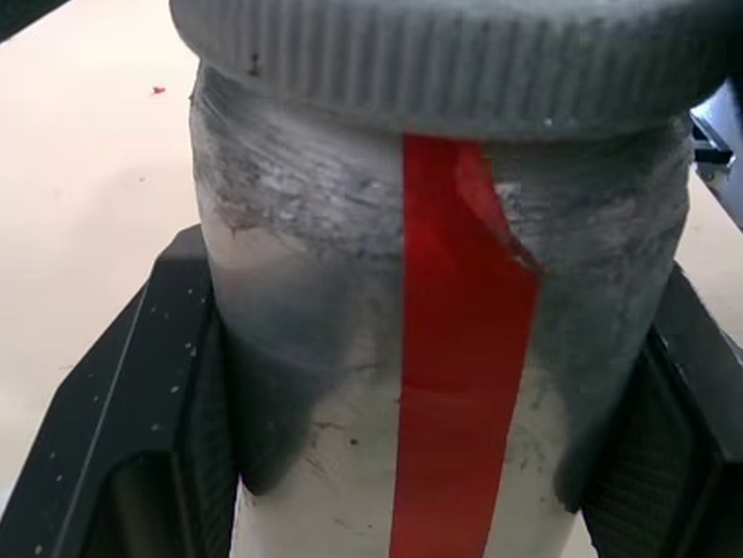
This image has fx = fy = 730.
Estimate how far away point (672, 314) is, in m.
0.07
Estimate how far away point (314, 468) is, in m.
0.07
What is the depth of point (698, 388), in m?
0.06
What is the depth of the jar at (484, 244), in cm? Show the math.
Actual size ≈ 4.1 cm
Endpoints: (206, 244), (676, 244)
Apparent size = 676 - 206 = 470 px
Distance = focal length · actual size / apparent size = 730 · 4.1 / 470 = 6.4 cm
